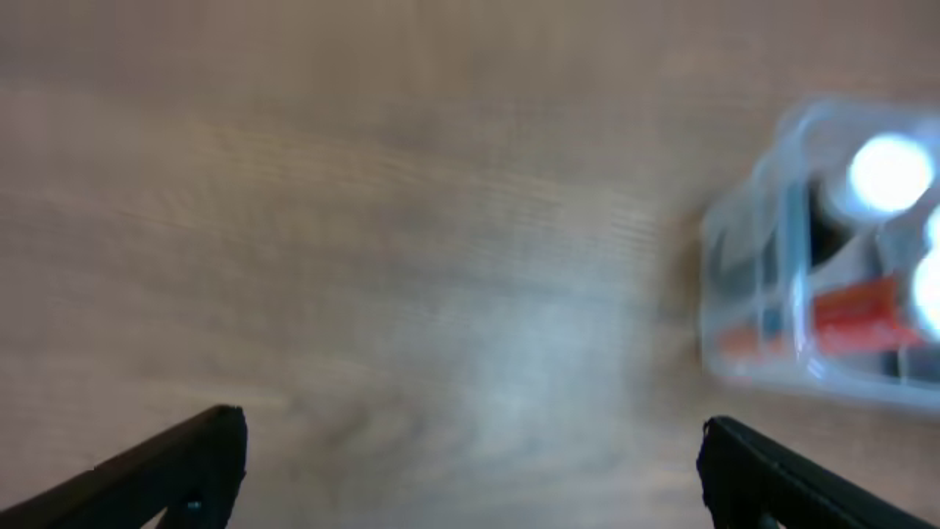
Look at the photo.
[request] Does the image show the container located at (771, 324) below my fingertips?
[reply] No.
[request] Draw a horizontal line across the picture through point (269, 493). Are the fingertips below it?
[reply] No.
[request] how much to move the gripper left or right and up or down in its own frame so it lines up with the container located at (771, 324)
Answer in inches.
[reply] Move the gripper 5.1 in to the right and 1.6 in down.
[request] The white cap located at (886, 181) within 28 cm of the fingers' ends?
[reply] yes
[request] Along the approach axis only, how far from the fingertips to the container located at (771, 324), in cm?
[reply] It's 10.3 cm.
